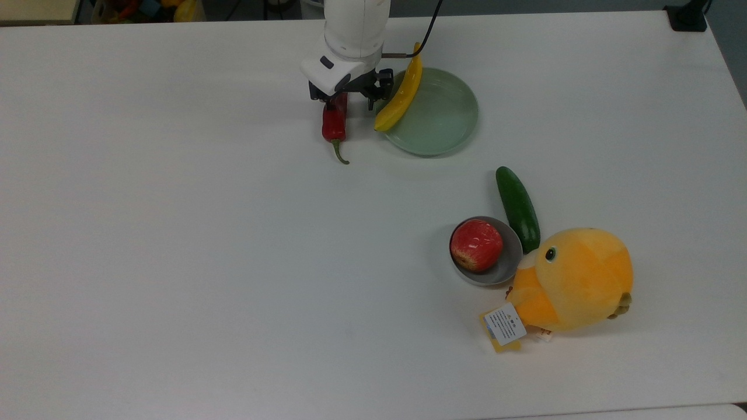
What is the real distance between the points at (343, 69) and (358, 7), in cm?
11.5
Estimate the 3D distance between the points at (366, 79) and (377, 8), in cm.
17.3
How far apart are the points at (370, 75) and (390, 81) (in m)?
0.054
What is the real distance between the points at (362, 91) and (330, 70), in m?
0.140
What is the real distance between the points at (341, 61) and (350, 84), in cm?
8.0
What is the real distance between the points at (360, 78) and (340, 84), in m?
0.058
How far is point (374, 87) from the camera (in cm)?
91.7
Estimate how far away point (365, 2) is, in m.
0.636
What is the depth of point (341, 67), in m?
0.742
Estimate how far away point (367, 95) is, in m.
0.893
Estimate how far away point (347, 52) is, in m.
0.729
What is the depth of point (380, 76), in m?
0.865
